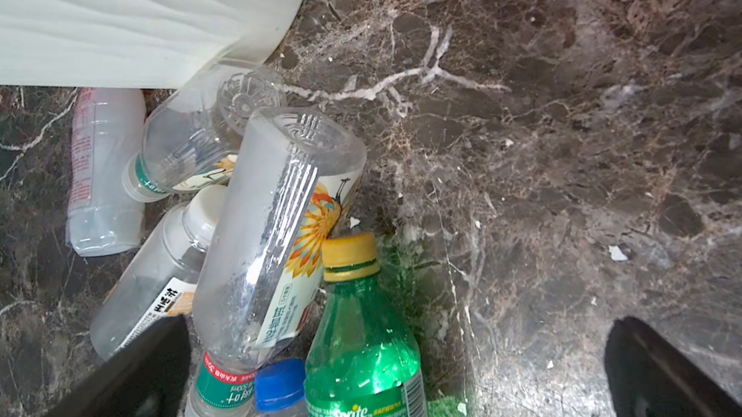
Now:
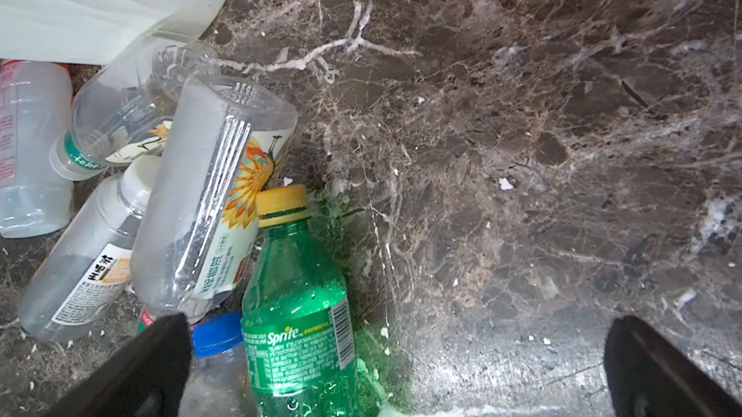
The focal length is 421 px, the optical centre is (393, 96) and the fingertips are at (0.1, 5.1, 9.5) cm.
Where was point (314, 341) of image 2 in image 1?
out of view
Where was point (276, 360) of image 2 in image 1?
out of view
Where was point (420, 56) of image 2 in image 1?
[508, 91]
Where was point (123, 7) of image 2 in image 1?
[189, 36]
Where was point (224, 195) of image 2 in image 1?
[288, 243]
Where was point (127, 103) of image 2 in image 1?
[192, 134]
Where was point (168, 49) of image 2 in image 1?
[234, 77]
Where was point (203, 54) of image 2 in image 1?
[269, 81]
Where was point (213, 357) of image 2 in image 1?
[274, 412]
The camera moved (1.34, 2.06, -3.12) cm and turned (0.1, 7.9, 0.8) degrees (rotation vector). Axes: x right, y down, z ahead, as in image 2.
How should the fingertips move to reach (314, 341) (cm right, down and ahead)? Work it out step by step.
In image 1: out of view, so can't triangulate
Estimated depth ≈ 22.2 cm
Right of the camera ≈ -4.2 cm
Down from the camera ≈ 12.0 cm
From the fingertips = (right, down, depth) − fingertips = (-4.2, 12.0, 22.2) − (0.1, 5.1, 9.5) = (-4.3, 6.9, 12.7) cm
Between the fingers? no
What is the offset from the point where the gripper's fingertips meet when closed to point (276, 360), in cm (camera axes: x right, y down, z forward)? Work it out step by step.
In image 1: out of view, so can't triangulate
Estimated depth ≈ 21.8 cm
Right of the camera ≈ -6.1 cm
Down from the camera ≈ 12.7 cm
From the fingertips = (right, down, depth) − fingertips = (-6.1, 12.7, 21.8) − (0.1, 5.1, 9.5) = (-6.2, 7.6, 12.3) cm
Between the fingers? no
